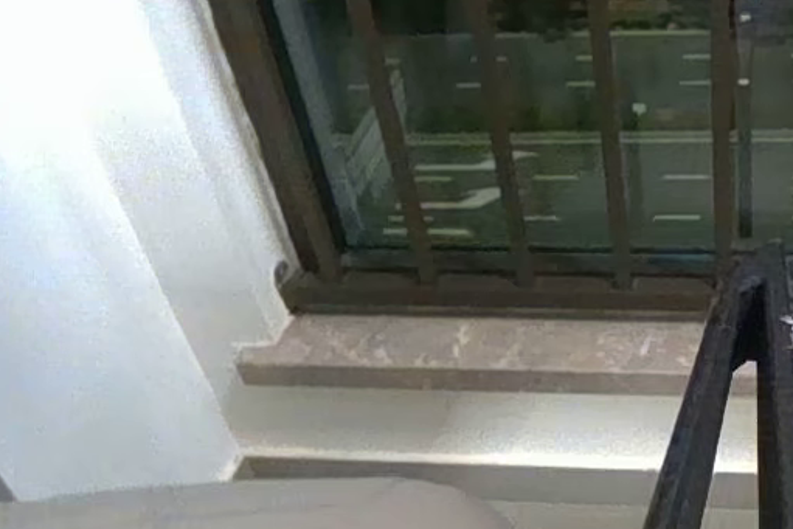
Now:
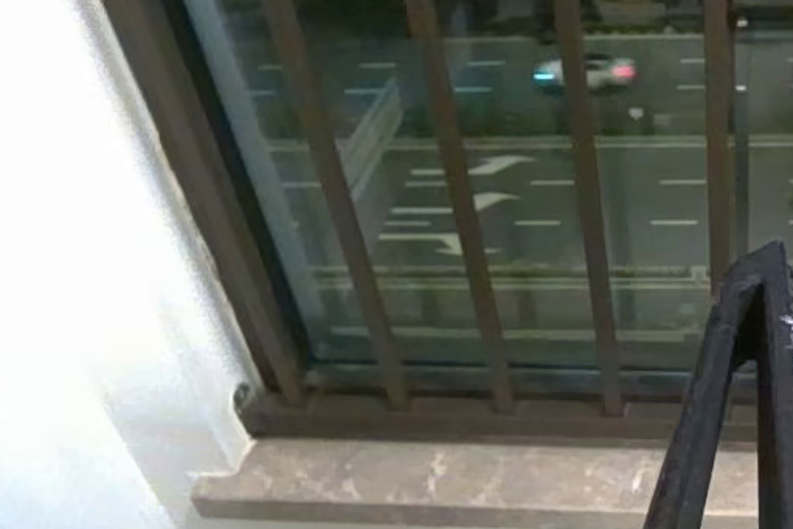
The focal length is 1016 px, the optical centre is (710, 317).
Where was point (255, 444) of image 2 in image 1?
[293, 318]
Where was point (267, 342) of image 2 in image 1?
[309, 226]
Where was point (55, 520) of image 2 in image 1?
[117, 375]
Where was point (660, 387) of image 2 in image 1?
[667, 266]
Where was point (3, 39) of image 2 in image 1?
out of view
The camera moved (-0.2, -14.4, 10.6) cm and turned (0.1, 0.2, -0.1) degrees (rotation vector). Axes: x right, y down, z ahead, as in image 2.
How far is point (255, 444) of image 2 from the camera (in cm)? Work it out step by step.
Match in image 1: (293, 318)
Lens distortion: small
Without the rotation = (293, 318) rotated by (-0.1, -0.2, 0.1) degrees = (289, 319)
Disparity in y = 319 - 444 = -125 px
Pixels from centre = 319 - 317 = 2 px
Depth = (focal length × move down - pixels from centre × move ahead) / disparity = (1016 × (-14.4) - 2 × 10.6) / (-125) = (-14630.4 - 21.2) / (-125) = -14651.6 / (-125) = 117.2 cm
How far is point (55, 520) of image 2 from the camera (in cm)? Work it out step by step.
Match in image 1: (117, 375)
Lens distortion: too large to triangulate
Depth by eye ≈ 104.1 cm
